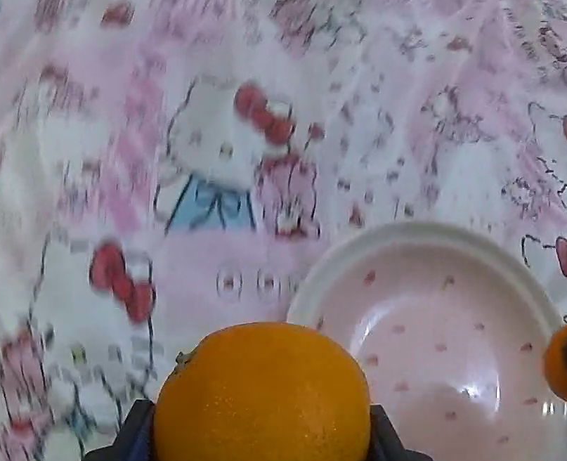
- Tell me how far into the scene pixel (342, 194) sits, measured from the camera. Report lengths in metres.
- About 0.286 meters.
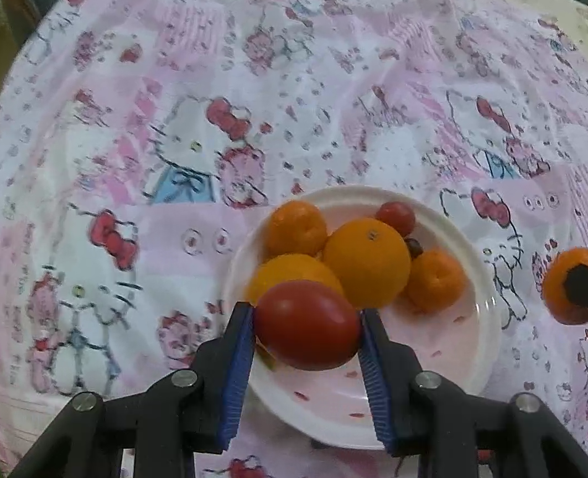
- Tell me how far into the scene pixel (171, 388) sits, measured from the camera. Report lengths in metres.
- About 0.076 meters.
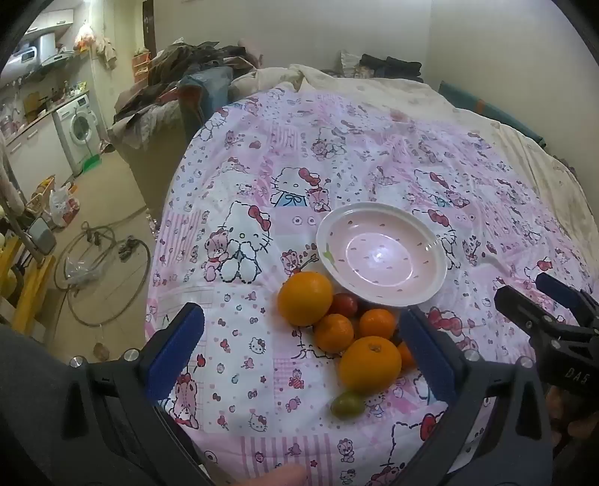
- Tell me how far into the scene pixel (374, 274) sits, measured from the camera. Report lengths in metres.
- About 0.308 meters.
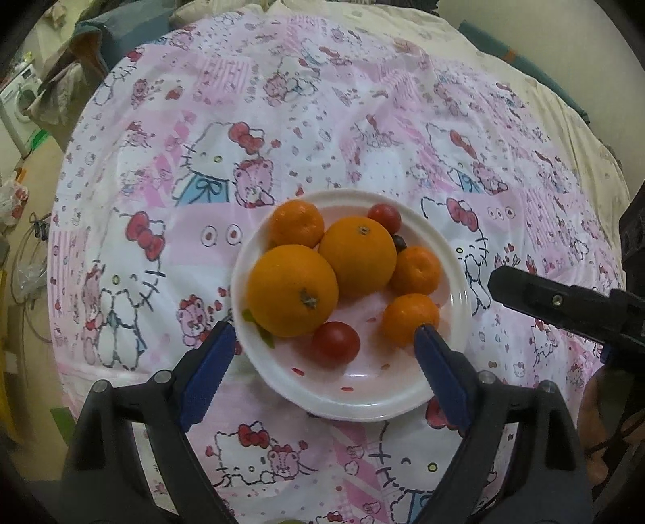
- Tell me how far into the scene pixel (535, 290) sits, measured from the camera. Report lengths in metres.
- About 0.082 meters.
